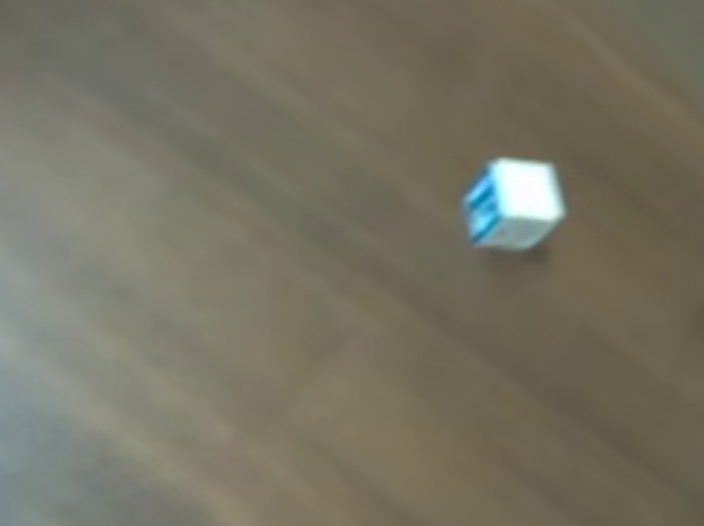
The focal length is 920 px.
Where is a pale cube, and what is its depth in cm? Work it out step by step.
Location: (508, 206)
Edges: (466, 203), (561, 203)
Size in the image = 561 - 466 = 95 px
Real size ≈ 4.4 cm
Depth = focal length · real size / size in the image = 920 · 4.4 / 95 = 42.6 cm
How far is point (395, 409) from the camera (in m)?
0.377
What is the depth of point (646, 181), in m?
0.495
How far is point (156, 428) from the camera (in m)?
0.333
